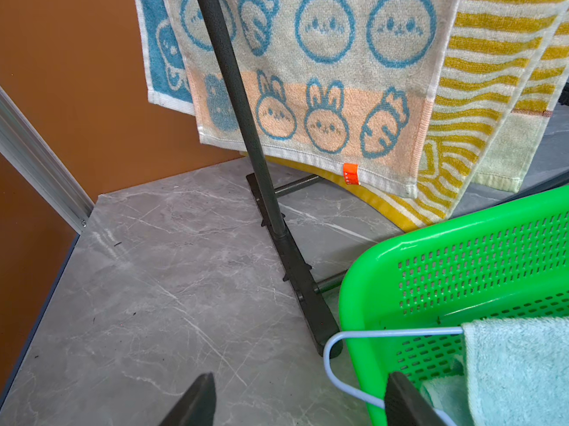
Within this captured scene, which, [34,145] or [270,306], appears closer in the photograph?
[270,306]

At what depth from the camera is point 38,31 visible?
0.437 metres

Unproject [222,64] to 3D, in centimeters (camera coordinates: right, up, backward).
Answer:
(-5.1, 11.6, -25.3)

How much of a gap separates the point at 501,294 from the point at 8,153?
0.703 m

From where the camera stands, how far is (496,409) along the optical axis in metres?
0.190

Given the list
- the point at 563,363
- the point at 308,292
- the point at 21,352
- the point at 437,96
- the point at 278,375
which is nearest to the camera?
the point at 563,363

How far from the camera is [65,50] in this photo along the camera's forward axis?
17.90 inches

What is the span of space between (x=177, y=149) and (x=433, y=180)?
44.9cm

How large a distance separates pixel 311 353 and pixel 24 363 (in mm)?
347

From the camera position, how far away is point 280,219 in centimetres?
37.1

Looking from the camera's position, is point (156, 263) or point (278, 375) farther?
point (156, 263)

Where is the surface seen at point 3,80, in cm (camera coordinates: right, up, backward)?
(-41.1, 18.2, -46.5)

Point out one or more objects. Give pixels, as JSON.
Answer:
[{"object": "light blue hanger", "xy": [345, 384]}]

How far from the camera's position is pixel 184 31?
0.914 feet

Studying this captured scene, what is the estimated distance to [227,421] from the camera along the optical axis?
0.892 ft

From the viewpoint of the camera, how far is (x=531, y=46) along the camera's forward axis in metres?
0.221

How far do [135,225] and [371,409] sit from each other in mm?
464

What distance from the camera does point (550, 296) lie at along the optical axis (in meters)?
0.279
